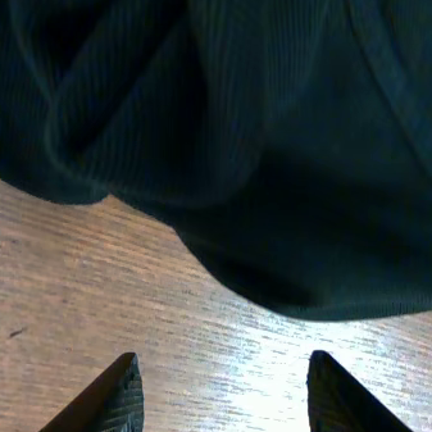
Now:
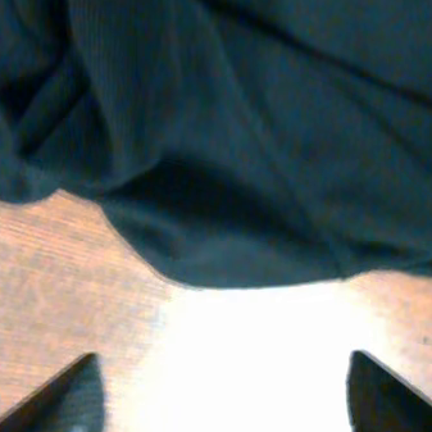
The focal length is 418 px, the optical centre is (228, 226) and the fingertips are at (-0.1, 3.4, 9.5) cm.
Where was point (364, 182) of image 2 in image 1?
out of view
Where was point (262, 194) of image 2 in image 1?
[395, 195]
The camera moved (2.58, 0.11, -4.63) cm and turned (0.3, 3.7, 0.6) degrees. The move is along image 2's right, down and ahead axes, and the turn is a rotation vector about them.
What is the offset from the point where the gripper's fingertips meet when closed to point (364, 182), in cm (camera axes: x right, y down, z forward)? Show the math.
Match in image 1: out of view, so can't triangulate
Depth ≈ 18.4 cm
Right of the camera = (x - centre x) * depth / focal length = (364 - 228) * 18.4 / 418 = 6.0 cm
Down from the camera = (y - centre y) * depth / focal length = (182 - 226) * 18.4 / 418 = -1.9 cm
From the fingertips = (right, down, depth) - fingertips = (6.0, -1.9, 18.4) - (-0.1, 3.4, 9.5) = (6.1, -5.3, 8.9) cm
Between the fingers? no
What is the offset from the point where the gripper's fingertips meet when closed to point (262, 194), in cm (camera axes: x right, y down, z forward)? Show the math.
Match in image 1: (395, 195)
Lens distortion: small
Corrected for the turn = (395, 195) rotated by (-0.3, -3.7, -0.6) degrees = (364, 196)
Parallax in x = 364 - 262 = 102 px
Pixels from centre = 364 - 228 = 136 px
Depth = (focal length * move right - pixels from centre * move ahead) / parallax = (418 * 2.58 - 136 * (-4.63)) / 102 = (1078.44 - (-629.68)) / 102 = 1708.12 / 102 = 16.7 cm
Right of the camera = (x - centre x) * depth / focal length = (262 - 228) * 16.7 / 418 = 1.4 cm
Down from the camera = (y - centre y) * depth / focal length = (194 - 226) * 16.7 / 418 = -1.3 cm
From the fingertips = (right, down, depth) - fingertips = (1.4, -1.3, 16.7) - (-0.1, 3.4, 9.5) = (1.5, -4.7, 7.2) cm
Between the fingers? no
